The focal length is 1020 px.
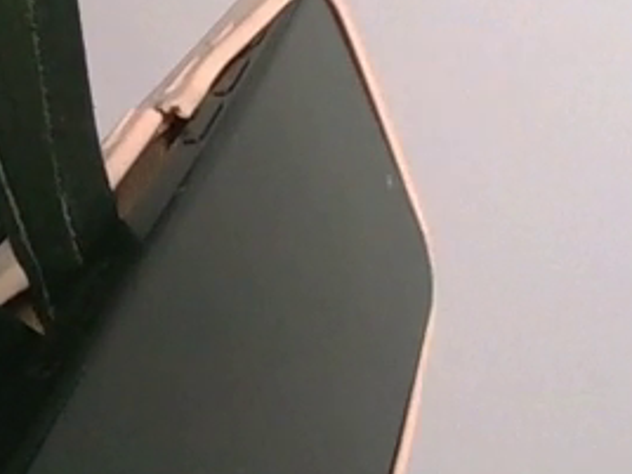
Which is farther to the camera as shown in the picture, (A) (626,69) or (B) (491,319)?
(B) (491,319)

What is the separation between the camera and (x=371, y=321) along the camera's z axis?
17.6cm

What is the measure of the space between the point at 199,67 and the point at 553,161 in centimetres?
36.6

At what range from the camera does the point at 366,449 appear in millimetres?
164

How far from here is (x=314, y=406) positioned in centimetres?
14.8

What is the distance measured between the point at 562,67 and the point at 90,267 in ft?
1.32

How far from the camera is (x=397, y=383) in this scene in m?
0.18

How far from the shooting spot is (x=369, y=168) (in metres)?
0.19

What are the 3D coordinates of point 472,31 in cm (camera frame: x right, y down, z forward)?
(7.2, -9.8, 49.2)

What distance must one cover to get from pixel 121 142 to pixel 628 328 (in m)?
0.41

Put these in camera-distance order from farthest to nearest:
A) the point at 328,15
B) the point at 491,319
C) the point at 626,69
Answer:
the point at 491,319 > the point at 626,69 > the point at 328,15

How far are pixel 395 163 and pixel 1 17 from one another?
11.2 cm

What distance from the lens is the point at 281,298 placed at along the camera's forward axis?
5.69 inches

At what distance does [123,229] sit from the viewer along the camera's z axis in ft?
0.40

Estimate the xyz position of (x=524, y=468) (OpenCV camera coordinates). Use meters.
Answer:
(0.102, 0.116, 0.539)

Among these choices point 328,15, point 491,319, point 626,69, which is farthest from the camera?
point 491,319

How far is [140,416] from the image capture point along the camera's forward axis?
106mm

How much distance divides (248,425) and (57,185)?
0.129 feet

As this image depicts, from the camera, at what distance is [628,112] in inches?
19.01

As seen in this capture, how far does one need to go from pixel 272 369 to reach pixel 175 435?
28 millimetres

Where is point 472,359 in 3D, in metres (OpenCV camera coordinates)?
(0.076, 0.061, 0.533)
